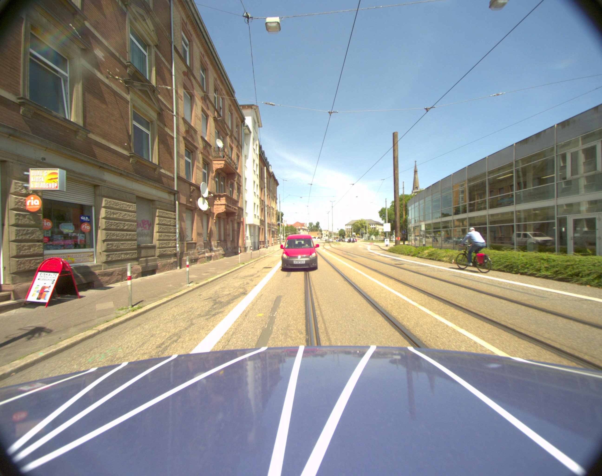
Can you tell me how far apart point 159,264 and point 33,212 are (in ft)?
16.4

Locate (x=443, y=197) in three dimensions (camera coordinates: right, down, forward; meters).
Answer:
(15.57, -4.74, 23.24)

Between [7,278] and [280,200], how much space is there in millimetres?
50536

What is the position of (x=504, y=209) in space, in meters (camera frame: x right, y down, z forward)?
(13.36, -2.00, 13.95)

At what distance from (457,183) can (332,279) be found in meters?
17.4

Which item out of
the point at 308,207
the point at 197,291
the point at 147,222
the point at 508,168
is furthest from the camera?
the point at 308,207

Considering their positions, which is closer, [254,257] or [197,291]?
[197,291]

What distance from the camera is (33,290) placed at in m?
5.00

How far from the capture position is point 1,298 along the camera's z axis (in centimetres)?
469

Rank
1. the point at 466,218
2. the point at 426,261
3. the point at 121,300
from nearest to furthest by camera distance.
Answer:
the point at 121,300 < the point at 426,261 < the point at 466,218

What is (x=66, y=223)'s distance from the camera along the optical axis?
657 centimetres

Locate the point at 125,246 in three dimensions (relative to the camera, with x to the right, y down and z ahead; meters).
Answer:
(-6.54, 0.22, 7.83)

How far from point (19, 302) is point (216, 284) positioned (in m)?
4.77

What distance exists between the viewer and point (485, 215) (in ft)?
51.0

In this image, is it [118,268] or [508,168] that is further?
[508,168]

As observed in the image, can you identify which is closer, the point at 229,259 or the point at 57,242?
the point at 57,242

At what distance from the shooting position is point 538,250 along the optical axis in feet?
50.1

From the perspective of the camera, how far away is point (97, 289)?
668cm

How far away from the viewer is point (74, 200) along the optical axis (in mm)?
6353

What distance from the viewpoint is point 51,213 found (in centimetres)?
655

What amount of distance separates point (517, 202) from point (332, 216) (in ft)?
197

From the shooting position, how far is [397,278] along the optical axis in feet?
26.9

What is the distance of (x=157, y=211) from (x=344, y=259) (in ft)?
39.3
